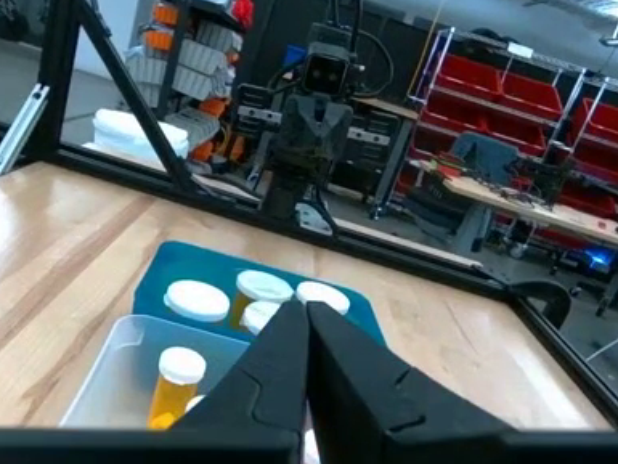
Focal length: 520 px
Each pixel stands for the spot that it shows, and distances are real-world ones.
- Please give distance of the spot at pixel (x=177, y=114) from the spot at pixel (x=246, y=127). Roughly is fine.
- 234 cm.
- What's the as-the-crow-flies distance from the spot at pixel (x=207, y=329) to the spot at pixel (x=472, y=40)? Roughly is fine.
- 422 cm.
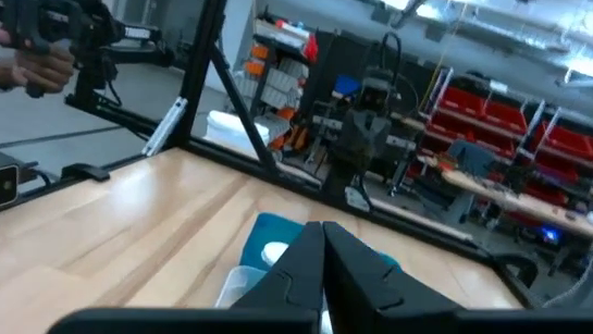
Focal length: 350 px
- Please give distance of the spot at pixel (x=267, y=54) from the spot at pixel (x=519, y=62). Roughly is fine.
- 356 cm.
- What's the as-the-crow-flies distance from the spot at pixel (x=466, y=31) to the spot at pixel (x=141, y=247)? Roughly is fine.
- 510 cm.
